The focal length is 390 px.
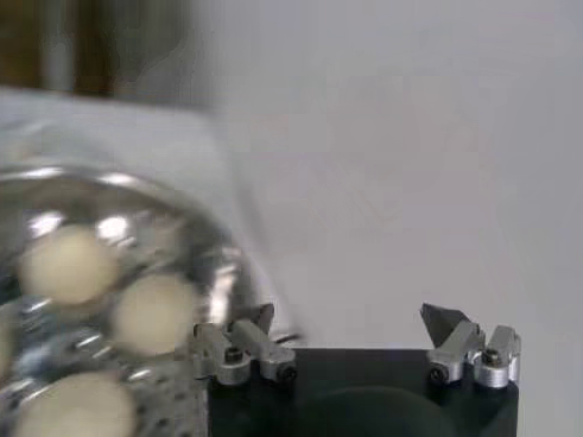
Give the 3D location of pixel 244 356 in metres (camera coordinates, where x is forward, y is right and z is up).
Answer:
(0.147, -0.017, -0.052)

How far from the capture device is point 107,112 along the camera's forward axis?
77.9 centimetres

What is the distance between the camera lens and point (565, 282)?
0.916 ft

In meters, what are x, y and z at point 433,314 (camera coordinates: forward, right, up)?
(0.200, 0.076, -0.051)

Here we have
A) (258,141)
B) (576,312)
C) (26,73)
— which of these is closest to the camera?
(576,312)

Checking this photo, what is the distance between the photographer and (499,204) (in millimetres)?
323

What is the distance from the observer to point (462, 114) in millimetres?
349

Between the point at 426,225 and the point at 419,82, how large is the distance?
0.486ft

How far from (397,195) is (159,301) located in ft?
0.872

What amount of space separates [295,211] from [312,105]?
0.544ft

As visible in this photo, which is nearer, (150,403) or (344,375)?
(344,375)

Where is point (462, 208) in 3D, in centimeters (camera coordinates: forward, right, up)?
(35.6, 16.3, 1.0)

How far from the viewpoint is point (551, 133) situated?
281mm

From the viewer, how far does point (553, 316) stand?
11.37 inches

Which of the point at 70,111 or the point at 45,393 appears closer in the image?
the point at 45,393

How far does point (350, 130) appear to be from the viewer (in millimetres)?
492

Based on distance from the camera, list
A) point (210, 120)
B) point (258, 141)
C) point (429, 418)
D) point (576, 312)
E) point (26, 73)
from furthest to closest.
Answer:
point (26, 73) → point (210, 120) → point (258, 141) → point (576, 312) → point (429, 418)

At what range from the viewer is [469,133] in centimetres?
34.4

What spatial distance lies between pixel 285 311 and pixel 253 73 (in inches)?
16.97

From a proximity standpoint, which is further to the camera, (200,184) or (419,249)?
(200,184)

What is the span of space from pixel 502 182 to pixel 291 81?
390 mm

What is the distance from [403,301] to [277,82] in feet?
1.366

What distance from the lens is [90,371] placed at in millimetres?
344
